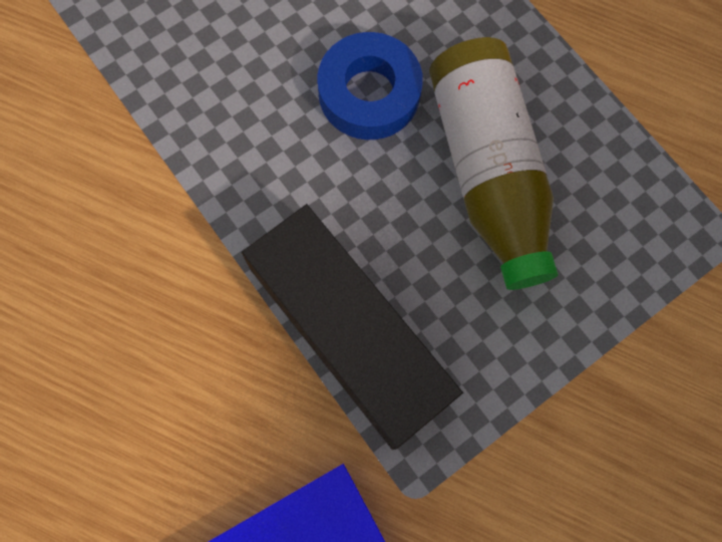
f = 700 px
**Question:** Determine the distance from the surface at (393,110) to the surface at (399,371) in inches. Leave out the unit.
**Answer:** 6.5

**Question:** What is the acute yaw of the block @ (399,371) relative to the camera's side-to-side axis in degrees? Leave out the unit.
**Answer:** 51

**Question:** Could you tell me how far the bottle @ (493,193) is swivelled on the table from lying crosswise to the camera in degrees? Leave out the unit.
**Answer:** 78

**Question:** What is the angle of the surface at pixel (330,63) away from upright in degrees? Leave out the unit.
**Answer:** 90

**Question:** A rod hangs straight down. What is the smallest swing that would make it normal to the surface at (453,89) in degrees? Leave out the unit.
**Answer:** 48

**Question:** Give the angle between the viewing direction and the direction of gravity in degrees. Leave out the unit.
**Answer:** 15

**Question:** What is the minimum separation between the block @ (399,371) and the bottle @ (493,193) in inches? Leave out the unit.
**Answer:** 2.4

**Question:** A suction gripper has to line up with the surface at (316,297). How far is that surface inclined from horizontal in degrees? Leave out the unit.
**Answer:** 0

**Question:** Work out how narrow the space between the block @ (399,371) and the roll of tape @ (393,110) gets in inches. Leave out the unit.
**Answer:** 2.6

